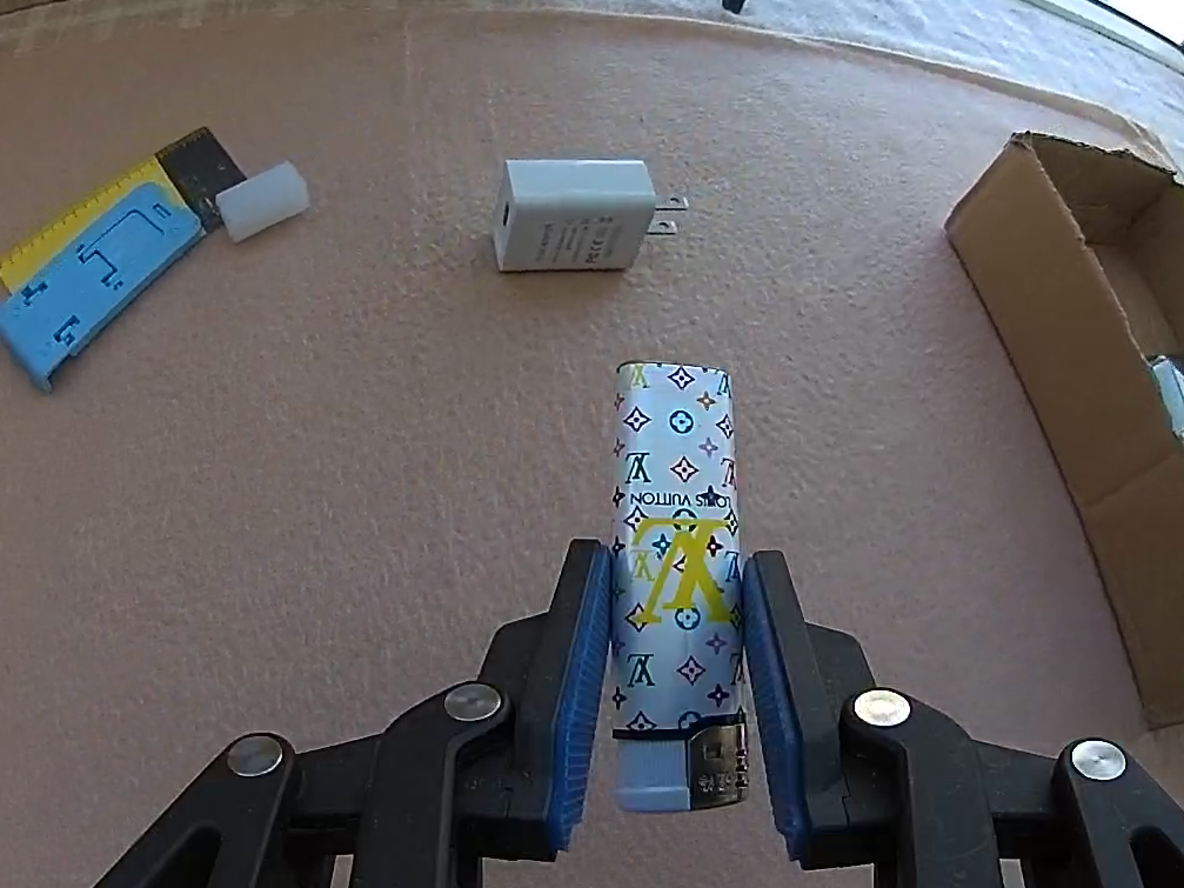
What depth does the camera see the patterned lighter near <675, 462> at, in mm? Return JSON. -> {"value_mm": 129}
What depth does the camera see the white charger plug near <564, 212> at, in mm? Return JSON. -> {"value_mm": 215}
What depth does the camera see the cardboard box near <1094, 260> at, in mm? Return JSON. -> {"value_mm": 245}
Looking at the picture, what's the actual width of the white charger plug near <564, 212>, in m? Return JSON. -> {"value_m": 0.050}
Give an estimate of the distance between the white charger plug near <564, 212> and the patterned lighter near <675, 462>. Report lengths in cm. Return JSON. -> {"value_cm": 11.4}
